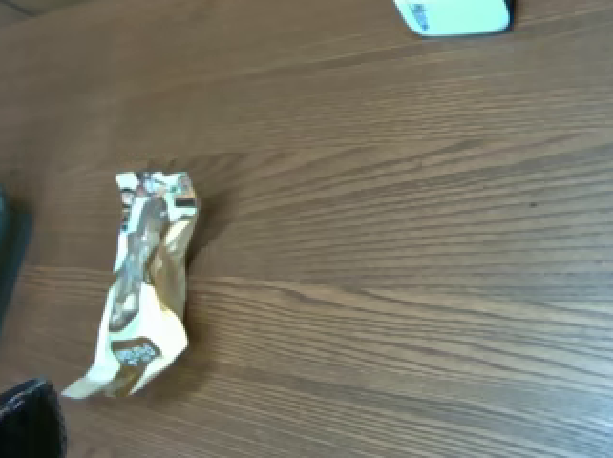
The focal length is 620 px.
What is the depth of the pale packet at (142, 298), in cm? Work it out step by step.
Real size: about 20.3 cm
Opposite edges: (118, 395), (173, 174)
Size in pixels = sqrt((173 - 118)^2 + (395 - 174)^2) = 228 px
Depth = focal length * real size / size in pixels = 620 * 20.3 / 228 = 55.2 cm
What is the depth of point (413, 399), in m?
0.43
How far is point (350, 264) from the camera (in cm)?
49.1
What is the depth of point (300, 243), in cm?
52.4
